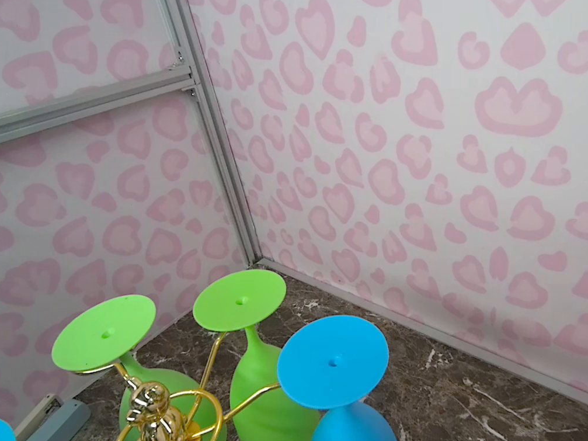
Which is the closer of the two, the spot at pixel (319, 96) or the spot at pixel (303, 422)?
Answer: The spot at pixel (303, 422)
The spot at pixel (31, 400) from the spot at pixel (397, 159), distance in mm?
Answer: Around 729 mm
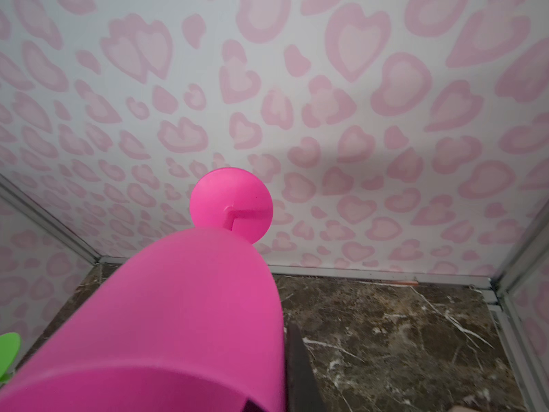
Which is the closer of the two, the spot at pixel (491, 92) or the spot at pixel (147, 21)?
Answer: The spot at pixel (491, 92)
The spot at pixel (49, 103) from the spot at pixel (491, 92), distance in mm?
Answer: Around 704 mm
